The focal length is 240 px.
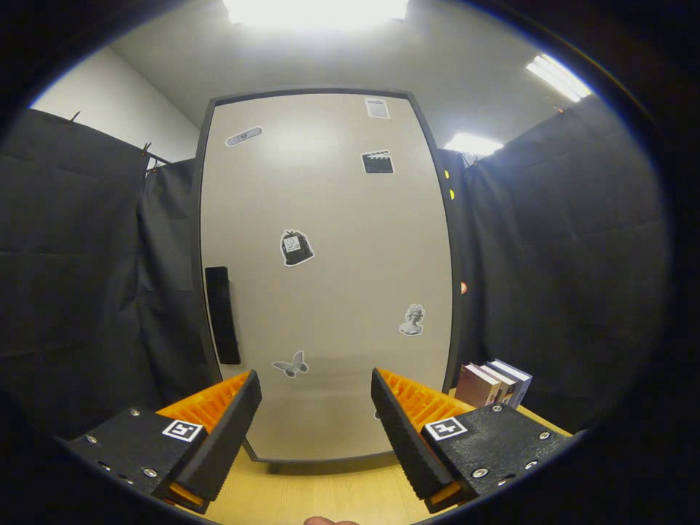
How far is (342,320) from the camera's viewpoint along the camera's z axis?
0.288 meters

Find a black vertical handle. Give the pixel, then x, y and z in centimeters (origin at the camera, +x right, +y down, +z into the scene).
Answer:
[221, 315], at (-15.8, 7.5, 25.8)

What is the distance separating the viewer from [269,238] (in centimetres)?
27.6

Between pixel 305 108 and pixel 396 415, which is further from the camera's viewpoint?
pixel 305 108

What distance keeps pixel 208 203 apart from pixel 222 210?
0.024 m

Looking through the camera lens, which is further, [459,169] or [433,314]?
[459,169]

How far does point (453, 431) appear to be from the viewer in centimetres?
6.0

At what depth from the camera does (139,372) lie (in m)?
0.646

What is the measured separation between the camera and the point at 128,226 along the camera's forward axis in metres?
0.762

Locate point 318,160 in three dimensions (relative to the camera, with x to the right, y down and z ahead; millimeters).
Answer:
(-38, -153, 285)

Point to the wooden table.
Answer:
(314, 492)

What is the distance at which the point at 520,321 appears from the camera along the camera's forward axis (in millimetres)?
682

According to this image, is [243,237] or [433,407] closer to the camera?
[433,407]

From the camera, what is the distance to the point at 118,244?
69.9cm

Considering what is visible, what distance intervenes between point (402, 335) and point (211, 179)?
34.7 cm

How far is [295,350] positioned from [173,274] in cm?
87.2

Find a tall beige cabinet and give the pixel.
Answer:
(325, 291)

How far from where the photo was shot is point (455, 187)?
982mm

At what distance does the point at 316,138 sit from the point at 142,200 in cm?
111.4

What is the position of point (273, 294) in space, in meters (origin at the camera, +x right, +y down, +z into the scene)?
(-0.093, 0.044, 0.277)
